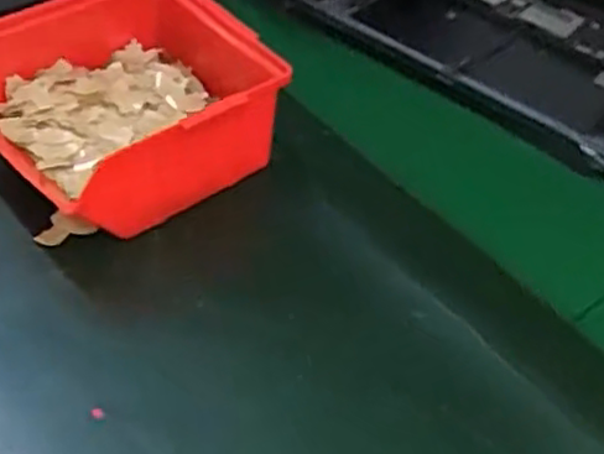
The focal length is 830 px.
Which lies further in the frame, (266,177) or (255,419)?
(266,177)

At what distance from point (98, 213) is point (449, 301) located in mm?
175

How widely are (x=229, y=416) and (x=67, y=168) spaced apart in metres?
0.152

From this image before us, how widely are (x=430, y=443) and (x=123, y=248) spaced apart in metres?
0.175

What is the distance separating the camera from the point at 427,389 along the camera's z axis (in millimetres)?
377

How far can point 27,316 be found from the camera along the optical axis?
37.8 centimetres

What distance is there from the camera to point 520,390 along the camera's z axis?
15.06 inches

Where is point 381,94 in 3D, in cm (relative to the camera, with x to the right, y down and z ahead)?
(5.8, -9.6, 60.1)

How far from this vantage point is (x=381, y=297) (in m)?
0.401

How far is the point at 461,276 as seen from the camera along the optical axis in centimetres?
42.3

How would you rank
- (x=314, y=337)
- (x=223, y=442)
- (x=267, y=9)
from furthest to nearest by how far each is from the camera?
(x=267, y=9), (x=314, y=337), (x=223, y=442)

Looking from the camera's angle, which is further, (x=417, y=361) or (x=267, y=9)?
(x=267, y=9)

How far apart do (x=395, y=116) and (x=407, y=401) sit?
0.286 meters

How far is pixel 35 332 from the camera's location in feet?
1.223

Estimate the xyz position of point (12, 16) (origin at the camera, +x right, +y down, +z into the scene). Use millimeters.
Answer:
(-148, -108, 420)

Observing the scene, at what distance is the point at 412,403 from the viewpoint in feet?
1.220

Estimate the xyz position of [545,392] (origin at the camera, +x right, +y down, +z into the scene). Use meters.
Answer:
(0.110, 0.075, 0.382)

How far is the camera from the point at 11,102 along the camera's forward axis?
43.2cm

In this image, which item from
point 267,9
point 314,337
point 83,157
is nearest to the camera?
point 314,337

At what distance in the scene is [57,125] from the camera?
42.7 cm

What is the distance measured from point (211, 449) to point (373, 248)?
0.133m

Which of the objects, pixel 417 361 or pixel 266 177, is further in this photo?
pixel 266 177

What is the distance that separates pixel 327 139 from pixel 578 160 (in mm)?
154
